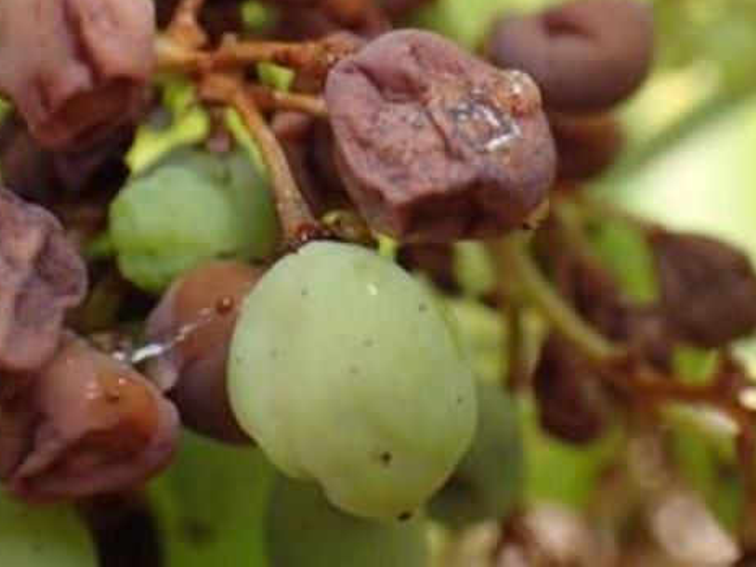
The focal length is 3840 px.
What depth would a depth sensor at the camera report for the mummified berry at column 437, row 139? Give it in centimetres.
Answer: 19.7 cm
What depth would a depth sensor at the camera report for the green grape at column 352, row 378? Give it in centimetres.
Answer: 19.5 cm
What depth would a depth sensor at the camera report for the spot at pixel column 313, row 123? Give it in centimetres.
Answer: 21.2 cm
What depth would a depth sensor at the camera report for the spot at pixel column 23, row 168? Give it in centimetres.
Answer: 22.2 cm
